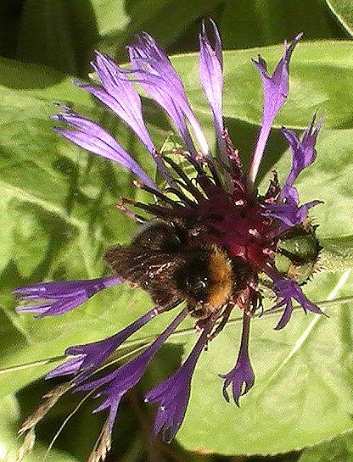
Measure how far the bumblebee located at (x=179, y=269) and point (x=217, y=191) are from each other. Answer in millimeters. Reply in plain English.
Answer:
They're about 26 millimetres apart.
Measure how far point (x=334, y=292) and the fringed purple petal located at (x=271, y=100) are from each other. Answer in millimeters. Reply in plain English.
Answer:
They're about 53 millimetres apart.
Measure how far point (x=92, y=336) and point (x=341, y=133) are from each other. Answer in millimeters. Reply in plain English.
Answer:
They're about 52 millimetres apart.
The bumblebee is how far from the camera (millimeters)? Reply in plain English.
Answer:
Roughly 150 millimetres from the viewpoint.
